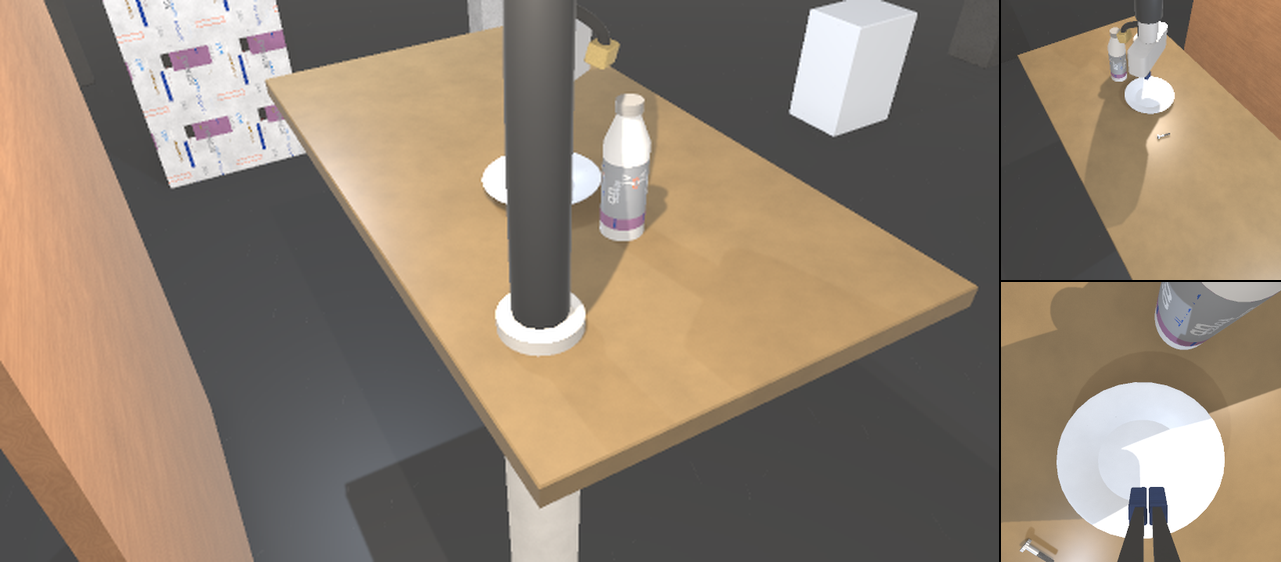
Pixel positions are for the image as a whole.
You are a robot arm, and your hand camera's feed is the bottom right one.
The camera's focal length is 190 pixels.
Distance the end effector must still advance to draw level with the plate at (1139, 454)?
It's 7.3 centimetres.
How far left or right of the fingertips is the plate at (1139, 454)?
I'd say 0.7 centimetres left.
